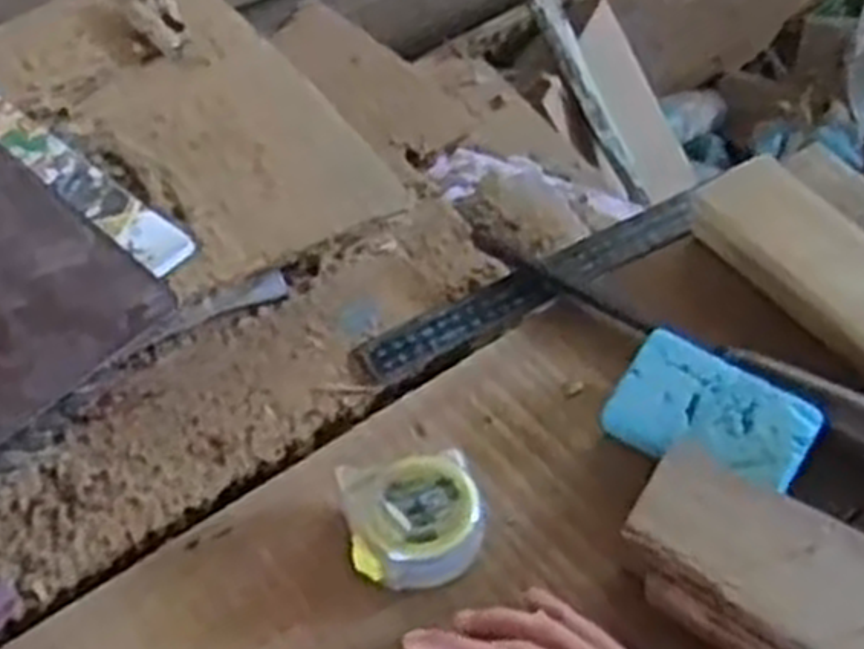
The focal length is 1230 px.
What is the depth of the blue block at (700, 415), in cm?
65.3
